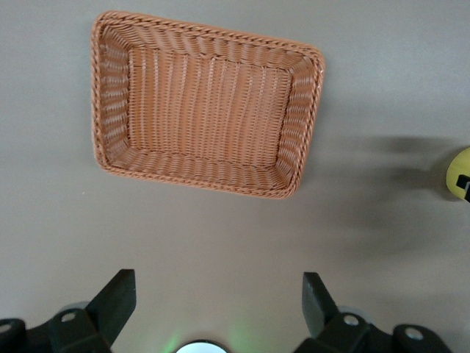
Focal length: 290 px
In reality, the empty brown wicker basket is 24.2 cm wide.
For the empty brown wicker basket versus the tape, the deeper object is the tape.
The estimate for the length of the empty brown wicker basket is 34.4 cm.
